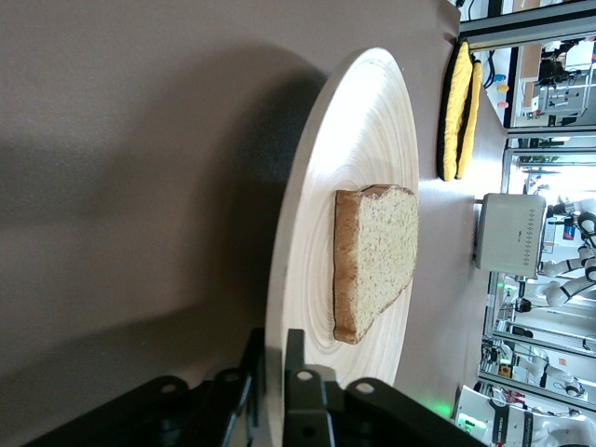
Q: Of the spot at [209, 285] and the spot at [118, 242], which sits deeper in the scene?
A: The spot at [209, 285].
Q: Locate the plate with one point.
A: [364, 140]
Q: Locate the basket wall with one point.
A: The camera can't see the basket wall from here.
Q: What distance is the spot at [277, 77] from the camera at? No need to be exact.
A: About 9 inches.
